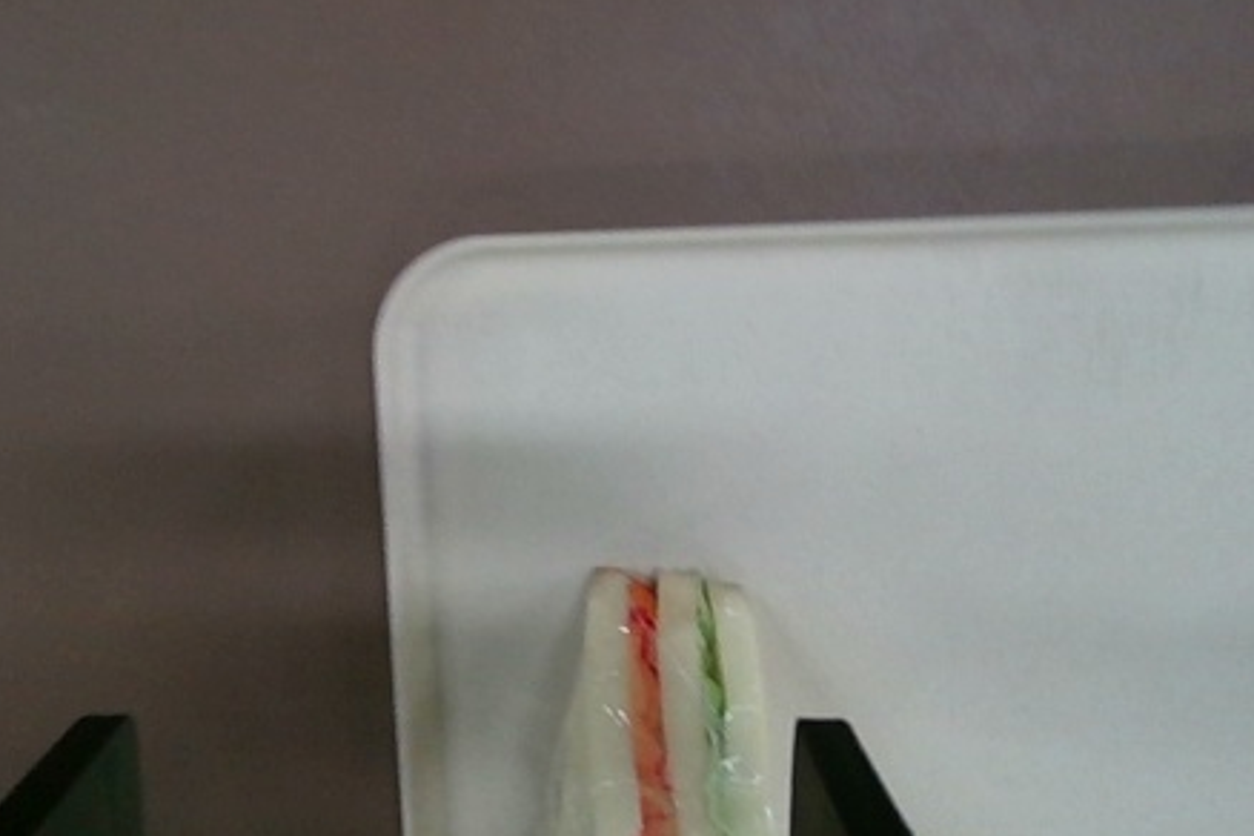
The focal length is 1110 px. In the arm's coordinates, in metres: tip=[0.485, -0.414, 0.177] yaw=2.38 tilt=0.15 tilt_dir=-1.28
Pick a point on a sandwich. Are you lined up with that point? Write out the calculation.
Sandwich: pixel (659, 823)
Where the gripper would land: (591, 497)
Offset right in the image ≈ 0.023 m
Offset up in the image ≈ -0.073 m
Image right, in the arm's axes = (cos(yaw), sin(yaw)) = (cos(2.38), sin(2.38)) = (-0.724, 0.690)
Image up, in the arm's axes = (-sin(yaw), cos(yaw)) = (-0.690, -0.724)
Move = offset right × image right + offset up × image up = 0.023 × (-0.724, 0.690) + (-0.073) × (-0.690, -0.724) = (0.034, 0.069) m
Target = tip + move = (0.485, -0.414) + (0.034, 0.069) = (0.519, -0.345) m
Length of the move = √(0.034² + 0.069²) = 0.077 m
Lined up (within 0.02 m)? 0.077 ≥ 0.02, so no
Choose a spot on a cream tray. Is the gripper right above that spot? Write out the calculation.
Cream tray: pixel (1063, 479)
Where the gripper would land: (591, 497)
Offset right in the image ≈ 0.137 m
Offset up in the image ≈ 0.006 m
Image right, in the arm's axes = (cos(yaw), sin(yaw)) = (cos(2.38), sin(2.38)) = (-0.724, 0.690)
Image up, in the arm's axes = (-sin(yaw), cos(yaw)) = (-0.690, -0.724)
Move = offset right × image right + offset up × image up = 0.137 × (-0.724, 0.690) + 0.006 × (-0.690, -0.724) = (-0.103, 0.090) m
Target = tip + move = (0.485, -0.414) + (-0.103, 0.090) = (0.382, -0.324) m
Length of the move = √((-0.103)² + 0.090²) = 0.137 m
Lined up (within 0.02 m)? 0.137 ≥ 0.02, so no
